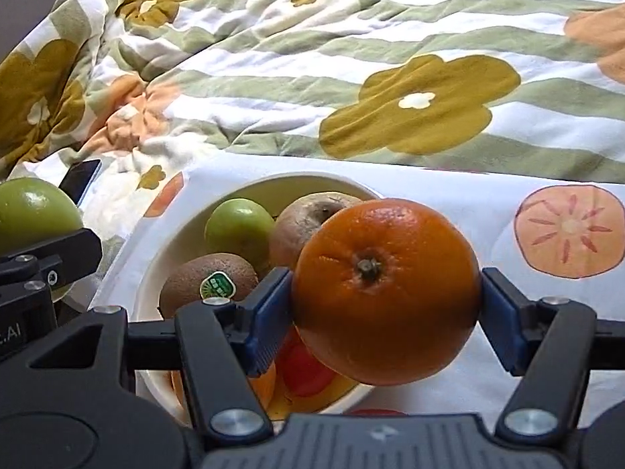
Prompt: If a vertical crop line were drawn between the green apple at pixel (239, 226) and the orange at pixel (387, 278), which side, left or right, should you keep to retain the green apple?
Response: left

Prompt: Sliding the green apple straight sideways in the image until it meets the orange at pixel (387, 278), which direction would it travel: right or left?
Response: right

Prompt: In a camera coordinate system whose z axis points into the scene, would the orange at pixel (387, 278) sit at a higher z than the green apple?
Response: no

